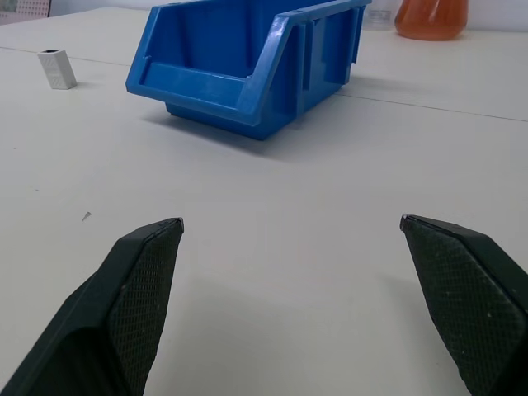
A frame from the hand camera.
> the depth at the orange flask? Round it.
46 centimeters
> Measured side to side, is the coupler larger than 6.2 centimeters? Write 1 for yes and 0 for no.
0
